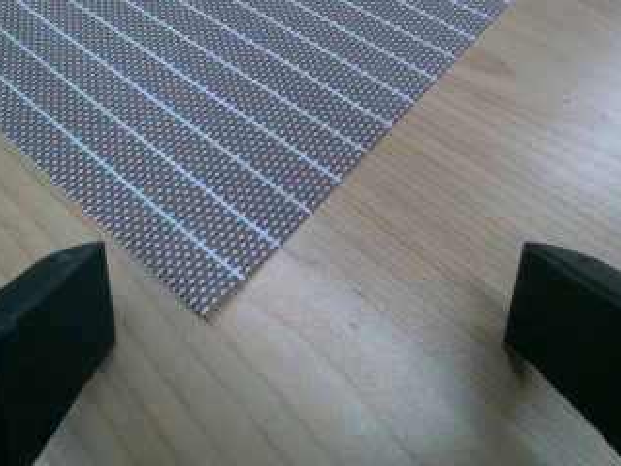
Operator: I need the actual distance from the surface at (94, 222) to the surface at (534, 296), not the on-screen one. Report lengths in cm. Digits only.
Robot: 10.1
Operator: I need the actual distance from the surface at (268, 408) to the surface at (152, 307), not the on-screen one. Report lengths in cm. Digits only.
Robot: 3.5
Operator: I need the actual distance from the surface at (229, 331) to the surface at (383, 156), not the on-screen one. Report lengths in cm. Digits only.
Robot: 6.4
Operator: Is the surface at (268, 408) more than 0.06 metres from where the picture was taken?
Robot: Yes
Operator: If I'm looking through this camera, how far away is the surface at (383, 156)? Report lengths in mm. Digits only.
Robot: 120
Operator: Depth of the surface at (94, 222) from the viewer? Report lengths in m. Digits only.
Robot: 0.104
